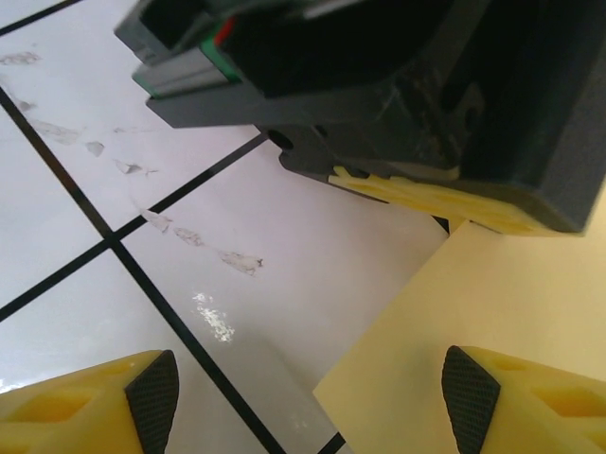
3D dist pixel (38,164) to pixel (389,301) - 0.14 meters
viewer distance to pixel (157,272) - 0.13 meters
distance camera to pixel (51,249) - 0.13 meters
pixel (191,341) camera range - 0.12 meters
